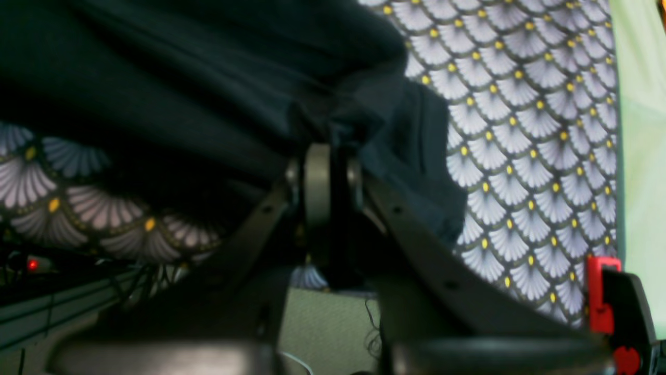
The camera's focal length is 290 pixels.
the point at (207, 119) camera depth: 4.7 inches.
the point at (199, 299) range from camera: 2.1 inches.
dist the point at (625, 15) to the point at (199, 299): 16.6 inches.
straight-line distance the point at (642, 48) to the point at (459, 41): 8.6 inches.
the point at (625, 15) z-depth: 10.6 inches.
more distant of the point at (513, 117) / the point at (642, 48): The point at (642, 48).
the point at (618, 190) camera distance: 9.0 inches.
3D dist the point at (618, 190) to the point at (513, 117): 4.4 inches.
